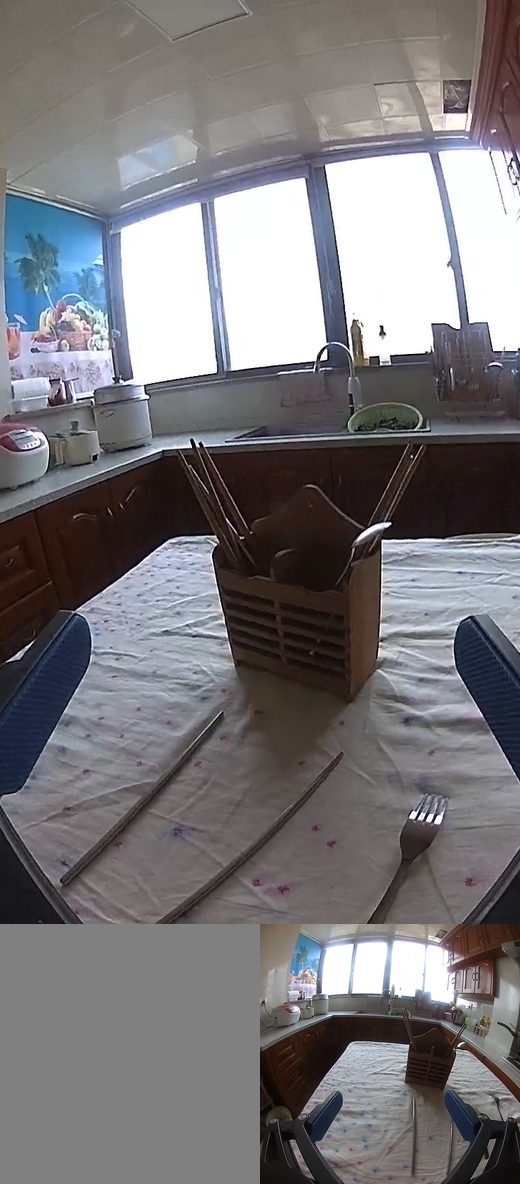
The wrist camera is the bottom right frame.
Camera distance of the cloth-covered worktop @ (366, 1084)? 38.7 centimeters.
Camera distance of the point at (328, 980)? 189.7 centimeters.
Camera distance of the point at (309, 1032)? 102.1 centimeters.
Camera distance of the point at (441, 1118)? 27.2 centimeters.
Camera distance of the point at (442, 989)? 191.0 centimeters.
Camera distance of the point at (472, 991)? 105.2 centimeters.
